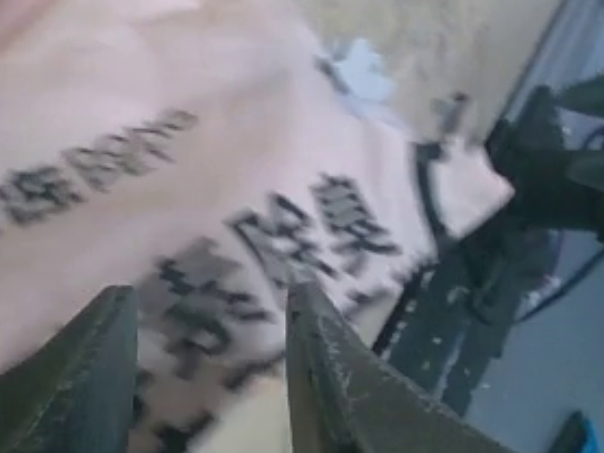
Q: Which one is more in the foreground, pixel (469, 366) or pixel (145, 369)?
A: pixel (145, 369)
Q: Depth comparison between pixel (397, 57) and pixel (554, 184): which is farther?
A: pixel (554, 184)
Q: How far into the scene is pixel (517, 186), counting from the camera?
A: approximately 65.3 cm
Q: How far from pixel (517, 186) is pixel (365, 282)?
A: approximately 48.6 cm
